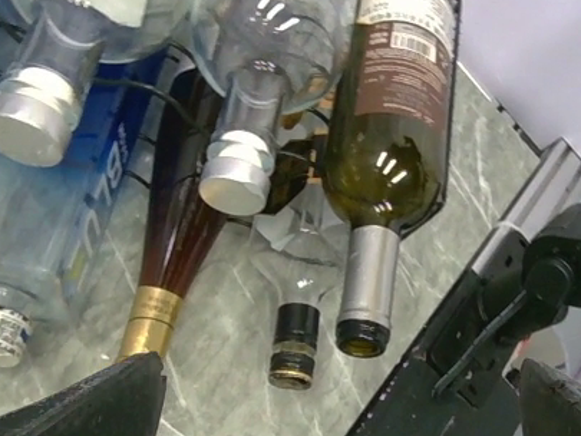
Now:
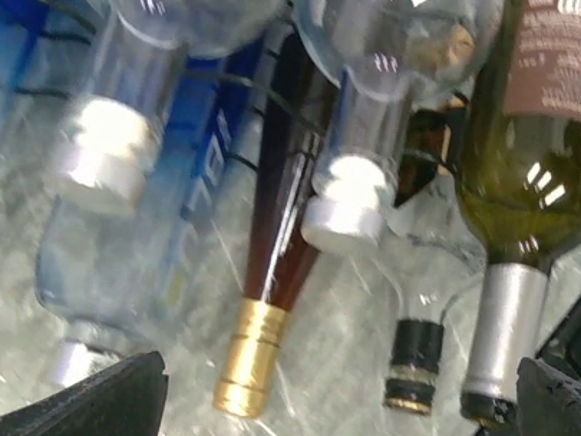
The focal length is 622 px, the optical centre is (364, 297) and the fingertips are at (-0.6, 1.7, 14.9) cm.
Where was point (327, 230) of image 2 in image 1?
[224, 181]
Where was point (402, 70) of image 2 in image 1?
[277, 73]
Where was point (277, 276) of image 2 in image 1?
[173, 259]
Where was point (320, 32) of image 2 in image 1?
[210, 52]
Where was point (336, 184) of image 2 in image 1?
[229, 147]
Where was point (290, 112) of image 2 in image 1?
[185, 117]
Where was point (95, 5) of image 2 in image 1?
[24, 9]
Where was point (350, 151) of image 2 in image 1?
[239, 128]
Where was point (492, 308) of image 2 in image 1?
[356, 259]
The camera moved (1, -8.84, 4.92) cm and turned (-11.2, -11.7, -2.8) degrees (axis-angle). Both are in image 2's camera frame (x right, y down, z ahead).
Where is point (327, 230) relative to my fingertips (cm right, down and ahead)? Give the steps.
Match in image 1: (224, 181)
Lens distortion: small
Corrected for the turn = (224, 181) rotated by (11.2, 11.7, 2.8) degrees = (358, 49)
Shift in y = 49 - 230 = -181 px
Pixels from centre = 49 - 297 = -248 px
Depth = (focal length × move down - pixels from centre × move ahead) / shift = (622 × (-8.84) - (-248) × 4.92) / (-181) = (-5498.48 - (-1220.16)) / (-181) = -4278.32 / (-181) = 23.6 cm
Right of the camera = (x - centre x) × depth / focal length = (327 - 364) × 23.6 / 622 = -1.4 cm
Down from the camera = (y - centre y) × depth / focal length = (230 - 297) × 23.6 / 622 = -2.5 cm
Offset = (right, down, depth) - fingertips = (-1.4, -2.5, 23.6) - (-0.6, 1.7, 14.9) = (-0.8, -4.2, 8.7) cm
Between the fingers? no
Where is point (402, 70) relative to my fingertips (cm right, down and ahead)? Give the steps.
Match in image 1: (277, 73)
Lens distortion: small
Corrected for the turn = (277, 73) rotated by (11.2, 11.7, 2.8) degrees = (418, -76)
Shift in y = -76 - 70 = -146 px
Pixels from centre = -76 - 297 = -373 px
Depth = (focal length × move down - pixels from centre × move ahead) / shift = (622 × (-8.84) - (-373) × 4.92) / (-146) = (-5498.48 - (-1835.16)) / (-146) = -3663.32 / (-146) = 25.1 cm
Right of the camera = (x - centre x) × depth / focal length = (402 - 364) × 25.1 / 622 = 1.5 cm
Down from the camera = (y - centre y) × depth / focal length = (70 - 297) × 25.1 / 622 = -9.2 cm
Offset = (right, down, depth) - fingertips = (1.5, -9.2, 25.1) - (-0.6, 1.7, 14.9) = (2.1, -10.9, 10.2) cm
Between the fingers? no
